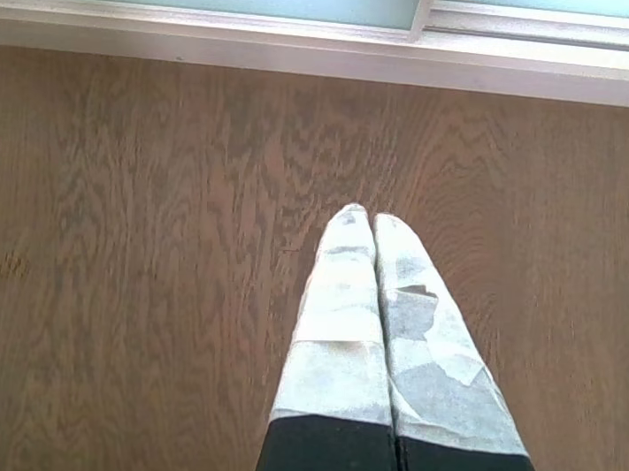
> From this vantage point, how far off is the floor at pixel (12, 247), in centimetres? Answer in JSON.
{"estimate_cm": 63.9}
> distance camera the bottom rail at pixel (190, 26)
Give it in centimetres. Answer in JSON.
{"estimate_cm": 62.7}
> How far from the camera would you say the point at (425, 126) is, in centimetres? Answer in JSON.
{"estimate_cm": 67.9}
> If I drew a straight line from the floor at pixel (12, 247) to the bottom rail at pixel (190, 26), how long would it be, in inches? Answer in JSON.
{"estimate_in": 12.5}
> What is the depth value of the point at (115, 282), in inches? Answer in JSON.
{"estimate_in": 24.9}
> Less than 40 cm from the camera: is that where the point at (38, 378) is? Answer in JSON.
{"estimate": false}
